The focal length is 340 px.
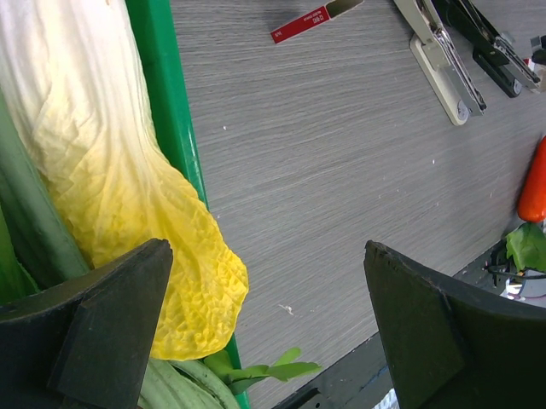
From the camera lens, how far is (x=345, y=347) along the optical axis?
0.40m

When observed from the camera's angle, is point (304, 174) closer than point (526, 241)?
Yes

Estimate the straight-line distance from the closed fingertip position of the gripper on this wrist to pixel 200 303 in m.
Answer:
0.04

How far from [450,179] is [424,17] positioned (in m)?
0.22

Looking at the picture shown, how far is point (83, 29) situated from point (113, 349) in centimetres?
13.8

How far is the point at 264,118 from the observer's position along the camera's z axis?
29.3 centimetres

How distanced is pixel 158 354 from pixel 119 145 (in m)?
0.10

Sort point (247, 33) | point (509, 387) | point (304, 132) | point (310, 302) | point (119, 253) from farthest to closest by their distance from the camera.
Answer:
1. point (310, 302)
2. point (304, 132)
3. point (247, 33)
4. point (119, 253)
5. point (509, 387)

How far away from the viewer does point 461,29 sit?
16.43 inches

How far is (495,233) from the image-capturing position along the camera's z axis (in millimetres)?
581

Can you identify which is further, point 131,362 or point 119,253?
point 119,253

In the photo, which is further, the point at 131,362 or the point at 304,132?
the point at 304,132

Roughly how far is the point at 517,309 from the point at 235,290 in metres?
0.13

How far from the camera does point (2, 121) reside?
129 mm

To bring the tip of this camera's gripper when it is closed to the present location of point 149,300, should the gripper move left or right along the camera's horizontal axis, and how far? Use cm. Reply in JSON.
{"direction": "left", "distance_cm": 4.3}

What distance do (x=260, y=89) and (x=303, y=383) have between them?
0.31 meters

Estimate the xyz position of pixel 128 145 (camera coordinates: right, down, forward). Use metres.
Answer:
(-0.070, -0.029, 0.160)

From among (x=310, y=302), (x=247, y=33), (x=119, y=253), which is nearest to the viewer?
(x=119, y=253)

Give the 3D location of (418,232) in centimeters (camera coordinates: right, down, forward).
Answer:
(19.4, 3.5, 44.7)

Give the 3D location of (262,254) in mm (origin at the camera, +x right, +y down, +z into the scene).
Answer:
(-11, 45, 312)

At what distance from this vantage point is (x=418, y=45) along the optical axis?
38.3 cm

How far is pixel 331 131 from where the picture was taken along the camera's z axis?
338 mm

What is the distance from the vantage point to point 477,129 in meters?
0.50

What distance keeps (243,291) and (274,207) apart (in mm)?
138

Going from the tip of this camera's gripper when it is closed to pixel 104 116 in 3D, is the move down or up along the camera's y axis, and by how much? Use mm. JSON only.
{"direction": "up", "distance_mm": 60}

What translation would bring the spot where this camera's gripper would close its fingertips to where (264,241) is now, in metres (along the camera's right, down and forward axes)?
(-0.006, 0.015, 0.162)

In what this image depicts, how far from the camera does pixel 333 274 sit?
368mm
